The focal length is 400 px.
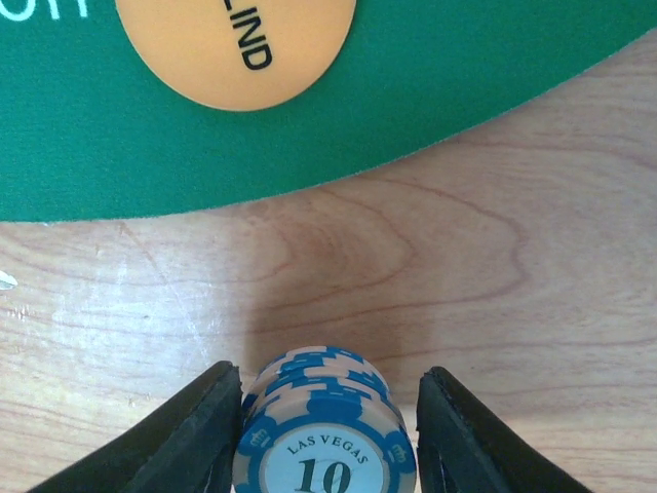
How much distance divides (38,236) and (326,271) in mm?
71

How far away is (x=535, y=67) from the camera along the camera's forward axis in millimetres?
85

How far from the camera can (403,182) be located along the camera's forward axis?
0.094m

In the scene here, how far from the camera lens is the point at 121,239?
9.8cm

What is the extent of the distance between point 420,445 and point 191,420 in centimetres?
5.3

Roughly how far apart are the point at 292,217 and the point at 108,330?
0.057 metres

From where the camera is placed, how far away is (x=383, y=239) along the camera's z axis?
97 millimetres

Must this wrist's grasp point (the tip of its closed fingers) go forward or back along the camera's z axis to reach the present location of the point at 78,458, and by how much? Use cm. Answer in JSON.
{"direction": "forward", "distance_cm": 1.8}

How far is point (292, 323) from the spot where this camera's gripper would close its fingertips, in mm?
19

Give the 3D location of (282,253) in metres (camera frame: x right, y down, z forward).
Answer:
(-0.011, 0.002, 0.098)

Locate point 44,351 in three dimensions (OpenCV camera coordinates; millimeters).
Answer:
(-75, 28, 105)

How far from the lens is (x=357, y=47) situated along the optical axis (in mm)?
85

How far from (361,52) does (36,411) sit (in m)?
0.125

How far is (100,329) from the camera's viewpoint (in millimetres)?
104

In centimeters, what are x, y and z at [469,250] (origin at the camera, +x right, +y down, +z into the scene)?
(3.4, 0.1, 9.8)

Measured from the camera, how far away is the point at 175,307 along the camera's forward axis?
10.2 centimetres

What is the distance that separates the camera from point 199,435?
6.7 cm

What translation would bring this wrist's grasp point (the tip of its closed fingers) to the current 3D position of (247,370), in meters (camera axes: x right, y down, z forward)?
(-0.023, -0.001, 0.011)

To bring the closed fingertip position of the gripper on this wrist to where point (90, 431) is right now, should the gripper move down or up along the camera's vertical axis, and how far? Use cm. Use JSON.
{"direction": "down", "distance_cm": 1.8}

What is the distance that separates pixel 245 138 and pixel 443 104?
4.4 centimetres

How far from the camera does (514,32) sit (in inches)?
3.30

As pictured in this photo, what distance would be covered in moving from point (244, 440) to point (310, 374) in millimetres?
18
